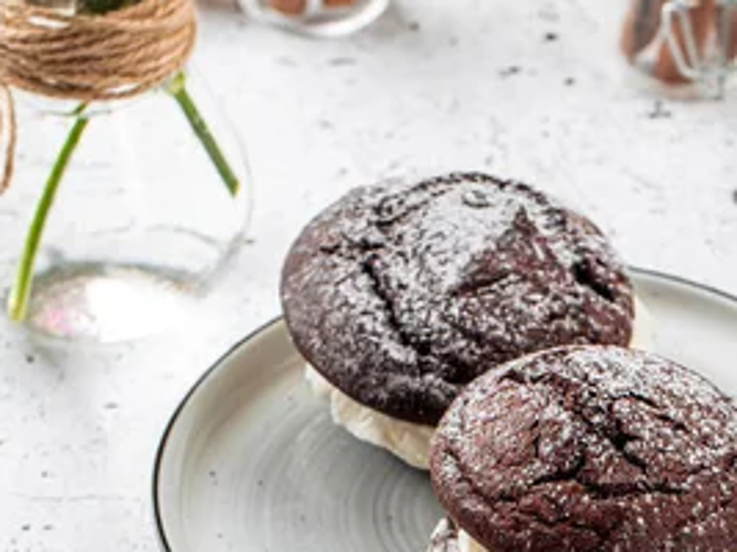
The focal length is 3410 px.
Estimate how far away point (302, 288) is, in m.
0.85
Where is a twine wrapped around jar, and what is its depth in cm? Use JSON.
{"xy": [64, 56], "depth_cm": 86.0}
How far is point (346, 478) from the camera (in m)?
0.86
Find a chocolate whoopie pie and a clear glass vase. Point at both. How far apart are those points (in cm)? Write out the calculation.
Chocolate whoopie pie: at (443, 296), depth ≈ 83.2 cm
Clear glass vase: at (92, 164), depth ≈ 89.6 cm
Difference across the image ≈ 10.0 cm
Depth difference = 89.6 − 83.2 = 6.4 cm
Distance = √(difference across the image² + depth difference²) = √(10.0² + 6.4²) = 11.9 cm
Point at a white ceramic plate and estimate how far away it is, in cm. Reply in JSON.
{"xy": [371, 523], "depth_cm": 84.6}
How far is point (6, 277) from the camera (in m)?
0.91
